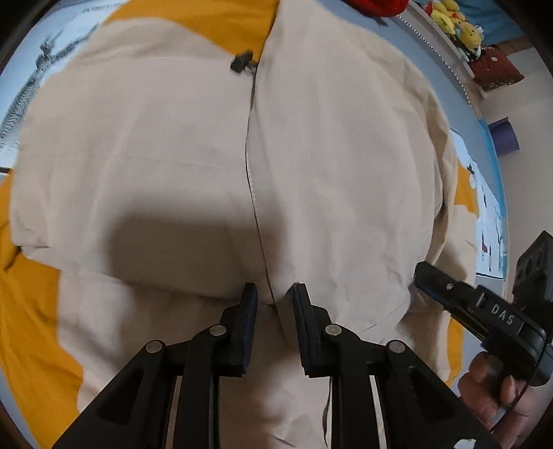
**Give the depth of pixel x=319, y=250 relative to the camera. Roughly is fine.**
14 cm

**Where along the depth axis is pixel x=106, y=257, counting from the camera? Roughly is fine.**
9 cm

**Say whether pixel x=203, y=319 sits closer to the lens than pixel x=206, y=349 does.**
No

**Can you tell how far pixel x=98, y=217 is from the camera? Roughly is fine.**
9 cm

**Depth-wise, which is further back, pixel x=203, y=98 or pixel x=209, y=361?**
Pixel x=203, y=98

